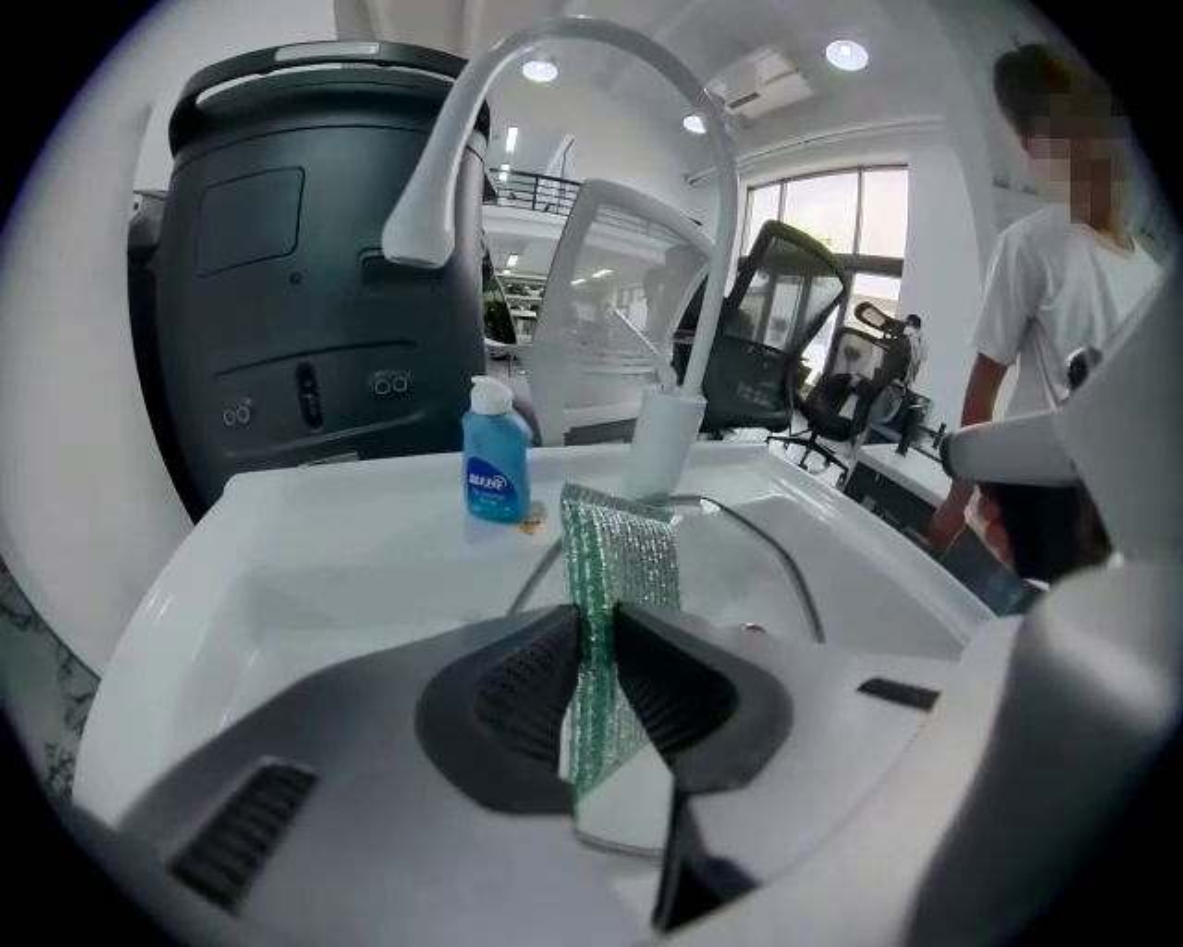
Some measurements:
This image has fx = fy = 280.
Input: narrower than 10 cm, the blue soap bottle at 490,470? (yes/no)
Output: Yes.
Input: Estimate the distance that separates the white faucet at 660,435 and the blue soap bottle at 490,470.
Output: Roughly 13.8 cm in a straight line.
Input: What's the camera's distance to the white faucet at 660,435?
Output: Around 22.7 cm.
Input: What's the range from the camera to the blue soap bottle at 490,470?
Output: It's about 19.7 cm away.
